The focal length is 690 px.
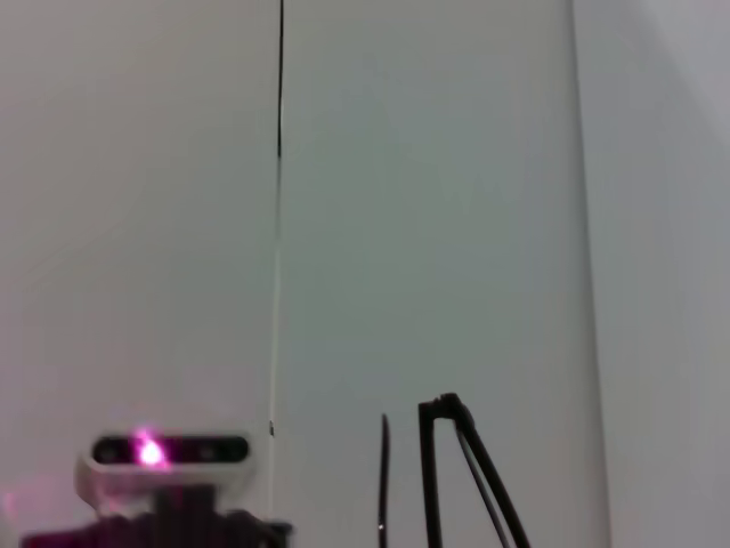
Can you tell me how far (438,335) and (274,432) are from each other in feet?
0.74

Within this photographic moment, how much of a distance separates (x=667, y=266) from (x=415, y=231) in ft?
0.98

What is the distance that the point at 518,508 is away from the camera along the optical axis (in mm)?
807

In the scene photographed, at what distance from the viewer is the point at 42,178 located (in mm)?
792

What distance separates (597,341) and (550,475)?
0.17 meters

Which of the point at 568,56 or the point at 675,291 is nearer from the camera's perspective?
the point at 675,291

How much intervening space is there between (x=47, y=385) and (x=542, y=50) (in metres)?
0.75

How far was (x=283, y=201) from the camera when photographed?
2.791 feet

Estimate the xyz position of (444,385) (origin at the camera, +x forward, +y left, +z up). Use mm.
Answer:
(827, -86, -131)

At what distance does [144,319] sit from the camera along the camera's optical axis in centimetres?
77.7

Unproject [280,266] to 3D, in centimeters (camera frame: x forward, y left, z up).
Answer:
(82.8, 11.1, 1.1)

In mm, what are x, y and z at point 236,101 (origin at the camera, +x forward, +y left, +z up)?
(871, 171, 219)

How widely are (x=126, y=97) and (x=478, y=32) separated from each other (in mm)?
473

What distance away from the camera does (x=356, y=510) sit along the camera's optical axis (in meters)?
0.78

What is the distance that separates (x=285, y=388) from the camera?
791 mm

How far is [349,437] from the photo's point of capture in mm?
792

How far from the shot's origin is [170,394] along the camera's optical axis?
30.09 inches

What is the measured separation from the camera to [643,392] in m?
0.72

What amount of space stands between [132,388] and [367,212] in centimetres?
34.4
